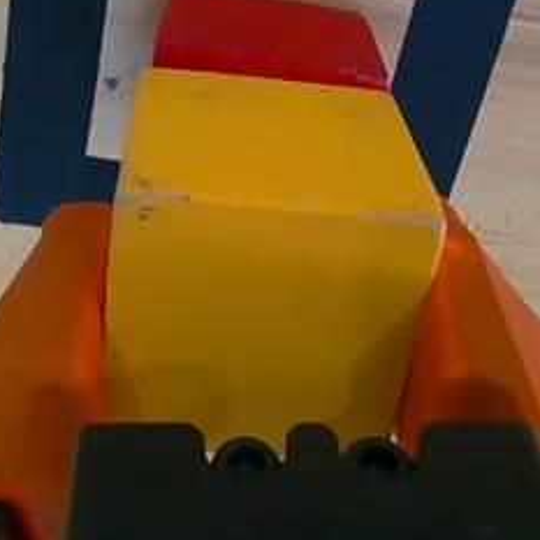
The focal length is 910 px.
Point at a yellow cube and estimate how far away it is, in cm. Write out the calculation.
Location: (279, 230)
Opposite edges: (112, 247), (430, 282)
Span in the image = sqrt((430 - 112)^2 + (282 - 247)^2) = 320 px
Real span: about 4.2 cm
Distance from the camera = focal length * real span / span in the image = 910 * 4.2 / 320 = 11.9 cm
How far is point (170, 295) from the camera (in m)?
0.120
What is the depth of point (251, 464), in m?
0.085
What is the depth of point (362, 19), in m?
0.181
